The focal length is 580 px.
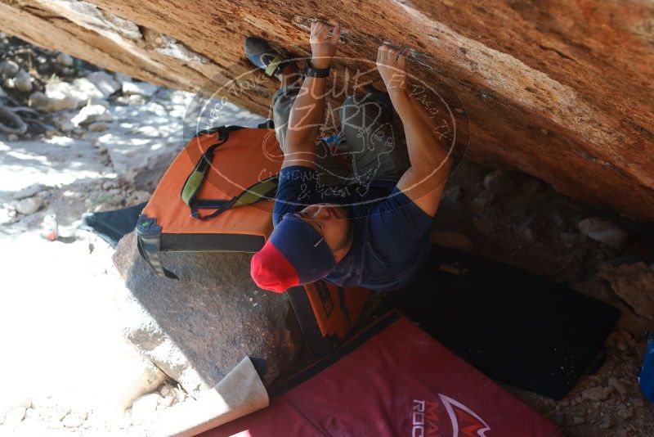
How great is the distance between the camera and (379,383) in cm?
254

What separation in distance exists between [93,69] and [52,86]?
0.84 metres

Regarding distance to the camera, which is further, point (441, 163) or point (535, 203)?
point (535, 203)

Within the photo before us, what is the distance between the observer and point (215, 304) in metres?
2.82

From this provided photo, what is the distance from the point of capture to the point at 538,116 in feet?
7.09

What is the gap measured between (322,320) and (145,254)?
2.97 feet

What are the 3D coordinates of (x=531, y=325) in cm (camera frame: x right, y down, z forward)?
(99, 52, 281)

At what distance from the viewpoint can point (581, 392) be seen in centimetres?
249

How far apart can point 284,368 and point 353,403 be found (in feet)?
1.38

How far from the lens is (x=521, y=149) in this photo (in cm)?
291

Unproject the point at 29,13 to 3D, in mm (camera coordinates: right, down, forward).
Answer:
(-1833, -1263, 3586)

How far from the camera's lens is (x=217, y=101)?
3.27 metres

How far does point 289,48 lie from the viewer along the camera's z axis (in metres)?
2.48

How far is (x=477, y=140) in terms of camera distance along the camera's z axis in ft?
10.4

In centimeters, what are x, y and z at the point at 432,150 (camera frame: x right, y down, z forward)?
(35, -23, 193)

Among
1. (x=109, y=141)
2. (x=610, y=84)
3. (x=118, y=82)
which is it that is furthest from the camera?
(x=118, y=82)

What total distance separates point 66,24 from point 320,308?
2.53 meters

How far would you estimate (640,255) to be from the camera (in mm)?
2996

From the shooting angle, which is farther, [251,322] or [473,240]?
[473,240]

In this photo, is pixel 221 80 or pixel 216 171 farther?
pixel 221 80

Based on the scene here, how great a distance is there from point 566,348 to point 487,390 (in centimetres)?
48

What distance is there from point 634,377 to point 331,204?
1.56 m

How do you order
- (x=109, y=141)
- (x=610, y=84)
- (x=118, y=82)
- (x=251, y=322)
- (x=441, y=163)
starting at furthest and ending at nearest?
1. (x=118, y=82)
2. (x=109, y=141)
3. (x=251, y=322)
4. (x=441, y=163)
5. (x=610, y=84)
